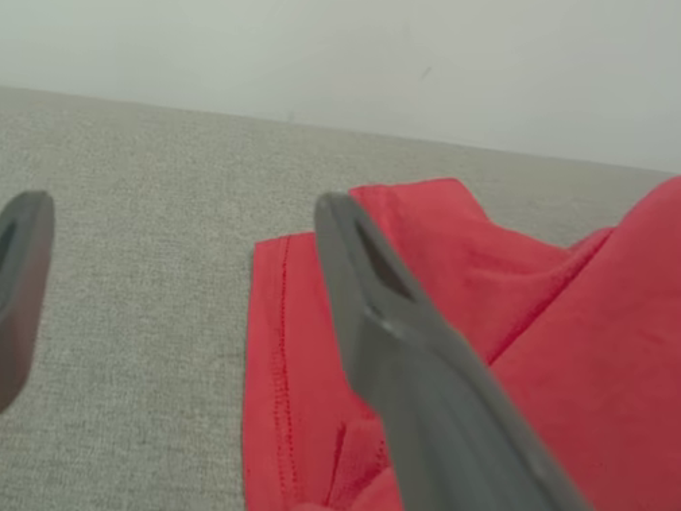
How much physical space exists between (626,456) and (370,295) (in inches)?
7.05

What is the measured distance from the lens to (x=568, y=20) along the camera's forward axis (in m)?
0.656

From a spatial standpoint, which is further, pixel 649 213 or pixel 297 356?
pixel 649 213

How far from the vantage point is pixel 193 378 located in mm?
237

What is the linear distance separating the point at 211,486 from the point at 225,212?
0.495 ft

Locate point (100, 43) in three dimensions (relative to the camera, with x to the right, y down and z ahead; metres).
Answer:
(-0.217, -0.198, 0.564)

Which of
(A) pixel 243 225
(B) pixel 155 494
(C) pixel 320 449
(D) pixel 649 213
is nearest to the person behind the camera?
(B) pixel 155 494

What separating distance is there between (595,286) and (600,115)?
1.665 ft

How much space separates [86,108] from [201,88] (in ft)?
0.731

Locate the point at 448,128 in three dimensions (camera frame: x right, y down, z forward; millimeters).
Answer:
(105, -128, 691)

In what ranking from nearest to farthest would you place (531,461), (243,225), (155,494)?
(531,461), (155,494), (243,225)

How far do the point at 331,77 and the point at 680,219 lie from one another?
0.403m

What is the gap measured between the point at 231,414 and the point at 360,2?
1.551 ft

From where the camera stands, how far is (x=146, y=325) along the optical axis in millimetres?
249

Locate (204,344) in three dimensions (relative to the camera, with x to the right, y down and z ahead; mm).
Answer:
(-51, 34, 250)

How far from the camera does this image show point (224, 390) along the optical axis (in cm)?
23.6

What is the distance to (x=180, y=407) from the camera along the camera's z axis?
225 mm

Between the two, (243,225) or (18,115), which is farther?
(18,115)

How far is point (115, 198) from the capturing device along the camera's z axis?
0.311m

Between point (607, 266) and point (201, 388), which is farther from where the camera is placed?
point (607, 266)

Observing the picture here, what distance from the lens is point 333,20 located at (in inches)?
23.79

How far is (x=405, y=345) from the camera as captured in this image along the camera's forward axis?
82 mm

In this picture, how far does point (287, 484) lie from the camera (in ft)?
0.696
